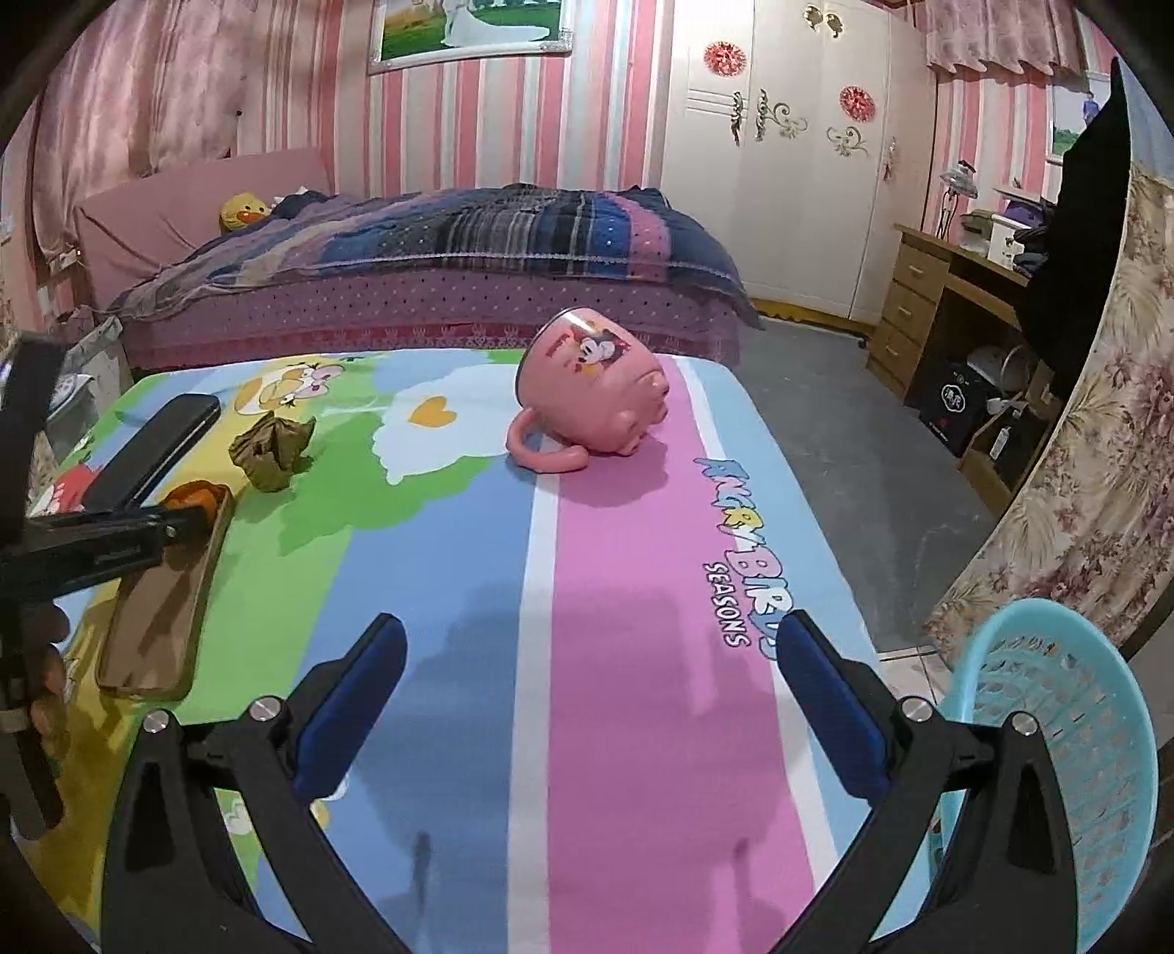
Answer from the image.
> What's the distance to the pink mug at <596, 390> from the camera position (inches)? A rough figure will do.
10
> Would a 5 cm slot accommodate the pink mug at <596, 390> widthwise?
no
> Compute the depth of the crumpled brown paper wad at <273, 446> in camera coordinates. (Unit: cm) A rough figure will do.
22
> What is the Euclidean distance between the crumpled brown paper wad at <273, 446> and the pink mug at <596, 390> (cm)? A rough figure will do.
20
